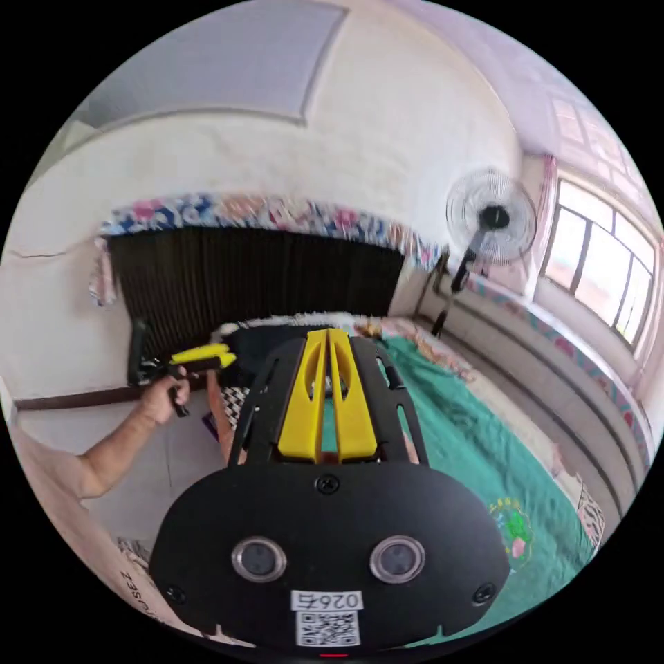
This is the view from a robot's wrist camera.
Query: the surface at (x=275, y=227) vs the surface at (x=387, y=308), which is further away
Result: The surface at (x=387, y=308)
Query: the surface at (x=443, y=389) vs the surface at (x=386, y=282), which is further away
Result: The surface at (x=386, y=282)
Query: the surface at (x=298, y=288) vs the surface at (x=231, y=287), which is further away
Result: The surface at (x=298, y=288)
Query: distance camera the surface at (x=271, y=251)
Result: 69.5 cm
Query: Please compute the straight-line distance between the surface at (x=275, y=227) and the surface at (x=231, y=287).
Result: 28.8 cm
